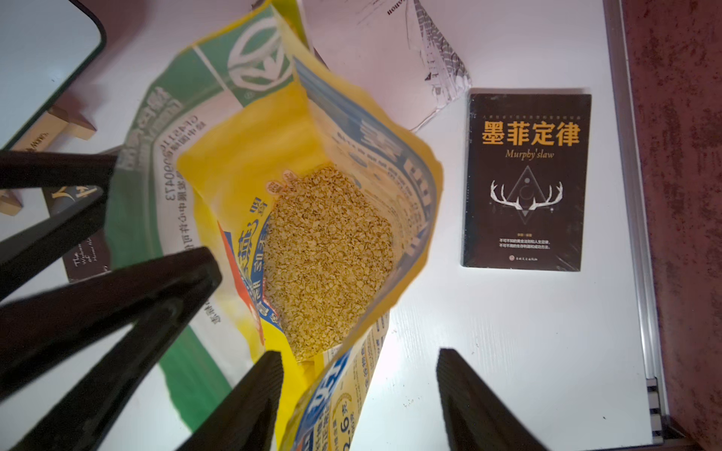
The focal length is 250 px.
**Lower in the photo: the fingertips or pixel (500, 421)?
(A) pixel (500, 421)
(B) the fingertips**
A

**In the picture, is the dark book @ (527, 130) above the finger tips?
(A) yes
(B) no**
A

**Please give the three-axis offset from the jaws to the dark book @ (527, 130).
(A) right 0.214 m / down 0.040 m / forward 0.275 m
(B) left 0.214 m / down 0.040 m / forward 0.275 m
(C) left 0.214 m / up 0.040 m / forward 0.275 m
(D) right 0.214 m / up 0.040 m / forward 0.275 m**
D

